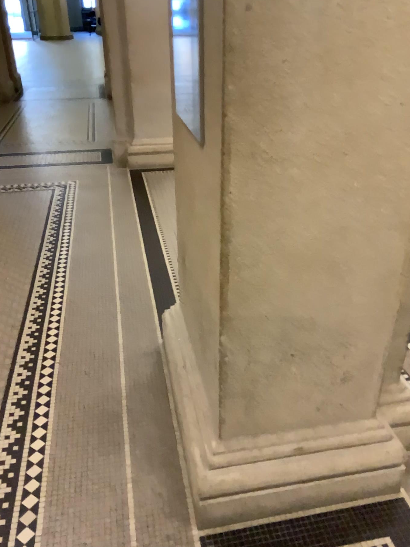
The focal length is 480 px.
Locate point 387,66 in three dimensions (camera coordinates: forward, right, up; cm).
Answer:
(106, 41, 47)

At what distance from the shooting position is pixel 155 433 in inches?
76.1

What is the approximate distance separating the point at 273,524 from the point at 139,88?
4.33 meters

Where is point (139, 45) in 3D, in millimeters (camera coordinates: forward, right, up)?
(4658, -646, 2237)

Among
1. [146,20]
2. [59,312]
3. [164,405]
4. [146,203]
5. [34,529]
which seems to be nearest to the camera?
[34,529]

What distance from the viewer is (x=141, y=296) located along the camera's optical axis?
283 cm

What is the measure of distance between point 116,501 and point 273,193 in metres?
1.20

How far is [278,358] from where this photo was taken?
4.71ft

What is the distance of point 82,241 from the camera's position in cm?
351

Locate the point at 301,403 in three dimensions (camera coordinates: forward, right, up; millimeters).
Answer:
(1548, 311, -421)

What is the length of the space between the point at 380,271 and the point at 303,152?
45 cm

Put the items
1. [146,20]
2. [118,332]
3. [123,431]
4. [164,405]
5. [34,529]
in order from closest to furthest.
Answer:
[34,529] < [123,431] < [164,405] < [118,332] < [146,20]

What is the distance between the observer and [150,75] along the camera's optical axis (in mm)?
4711

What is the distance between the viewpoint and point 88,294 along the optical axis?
2.87 meters

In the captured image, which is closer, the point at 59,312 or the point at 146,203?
the point at 59,312

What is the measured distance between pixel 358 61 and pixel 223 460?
3.96 ft

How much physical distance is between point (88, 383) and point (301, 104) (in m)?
1.60

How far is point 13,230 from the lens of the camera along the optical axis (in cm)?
371

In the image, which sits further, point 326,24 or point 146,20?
point 146,20

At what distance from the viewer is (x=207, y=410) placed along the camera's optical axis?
5.35ft

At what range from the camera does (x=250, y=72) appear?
102 centimetres

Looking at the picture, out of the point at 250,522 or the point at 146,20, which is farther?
the point at 146,20

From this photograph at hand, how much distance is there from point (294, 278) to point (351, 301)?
0.69 ft
